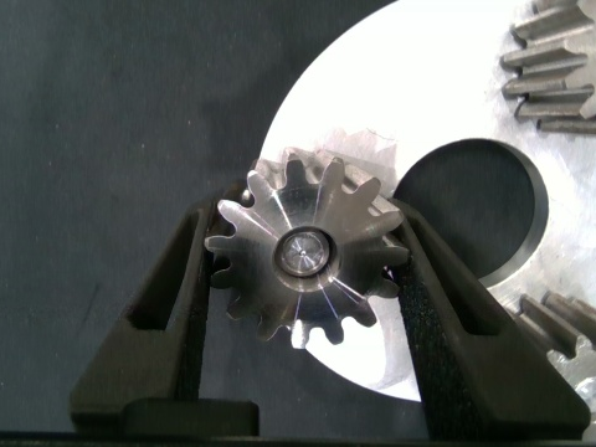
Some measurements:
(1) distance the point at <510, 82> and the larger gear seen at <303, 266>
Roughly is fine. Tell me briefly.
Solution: distance from the point at <510, 82> to the larger gear seen at <303, 266> is roughly 8 centimeters
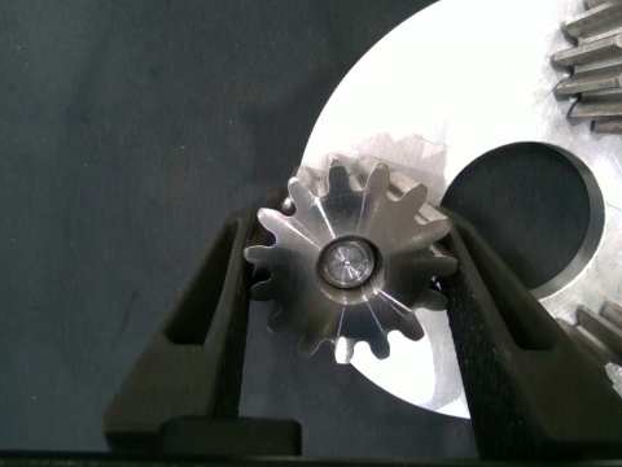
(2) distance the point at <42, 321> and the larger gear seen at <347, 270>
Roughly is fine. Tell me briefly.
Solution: distance from the point at <42, 321> to the larger gear seen at <347, 270> is roughly 11 centimeters
